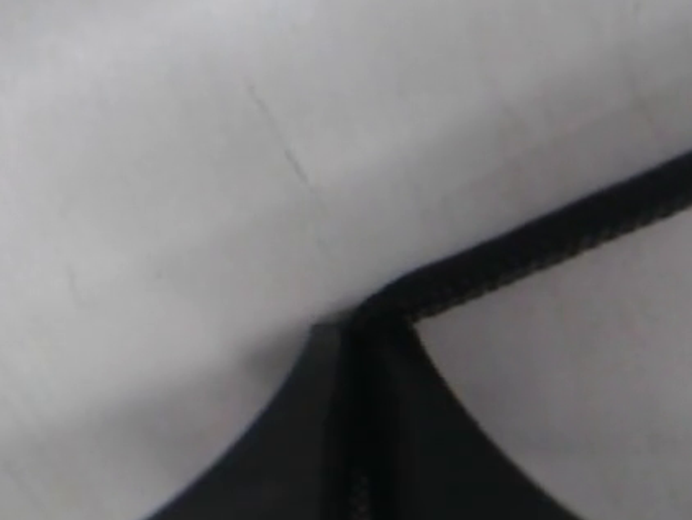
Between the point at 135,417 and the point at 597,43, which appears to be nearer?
the point at 597,43

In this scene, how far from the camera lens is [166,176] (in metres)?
0.115

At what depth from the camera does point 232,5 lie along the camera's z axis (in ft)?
0.344

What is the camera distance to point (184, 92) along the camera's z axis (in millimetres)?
110

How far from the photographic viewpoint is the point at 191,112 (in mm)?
111

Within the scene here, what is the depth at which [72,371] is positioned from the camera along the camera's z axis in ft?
0.424

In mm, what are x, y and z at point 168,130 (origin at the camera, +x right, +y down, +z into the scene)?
(-25, -18, 113)

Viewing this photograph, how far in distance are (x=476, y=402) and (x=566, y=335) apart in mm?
17

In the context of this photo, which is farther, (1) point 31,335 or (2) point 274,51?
(1) point 31,335

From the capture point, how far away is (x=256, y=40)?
106mm

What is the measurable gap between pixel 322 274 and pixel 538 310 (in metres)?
0.031

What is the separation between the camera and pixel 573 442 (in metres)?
0.121

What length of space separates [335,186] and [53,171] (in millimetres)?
42

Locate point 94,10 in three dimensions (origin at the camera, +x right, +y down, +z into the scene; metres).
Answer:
(-0.034, -0.034, 0.108)

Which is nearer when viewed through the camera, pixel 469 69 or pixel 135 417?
pixel 469 69

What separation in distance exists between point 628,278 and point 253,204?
5.3 cm

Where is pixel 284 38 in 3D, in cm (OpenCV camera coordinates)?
(-0.8, -2.9, 10.6)

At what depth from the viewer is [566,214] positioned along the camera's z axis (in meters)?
0.109

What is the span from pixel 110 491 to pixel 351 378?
5.5 centimetres

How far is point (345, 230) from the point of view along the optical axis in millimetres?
114
